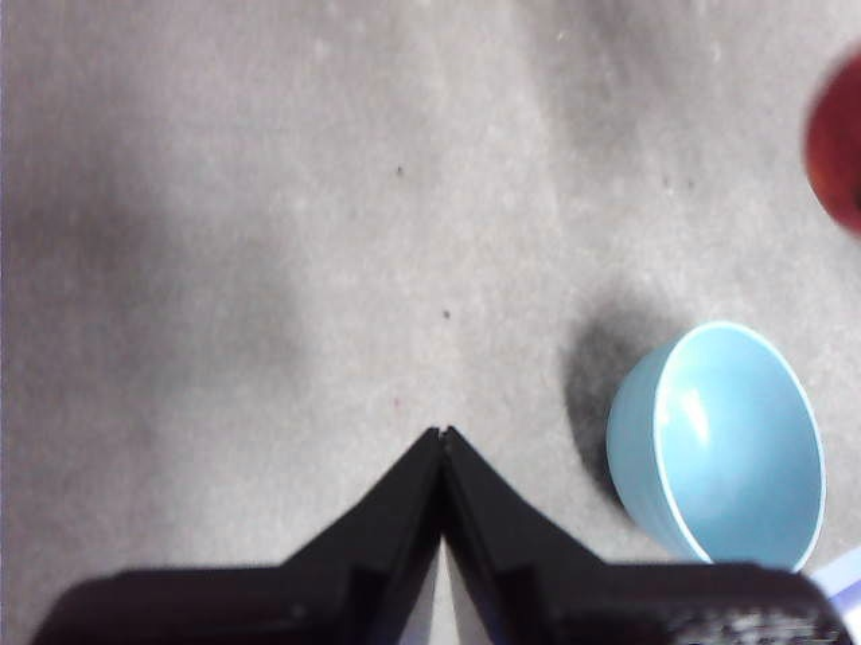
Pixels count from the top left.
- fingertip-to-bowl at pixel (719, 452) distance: 26.3cm
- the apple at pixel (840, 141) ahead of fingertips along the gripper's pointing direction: 11.6cm
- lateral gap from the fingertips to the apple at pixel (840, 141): Right 14.4cm
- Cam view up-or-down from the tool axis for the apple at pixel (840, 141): Up
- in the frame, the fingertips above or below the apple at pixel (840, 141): Below
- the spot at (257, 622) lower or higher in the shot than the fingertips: Lower
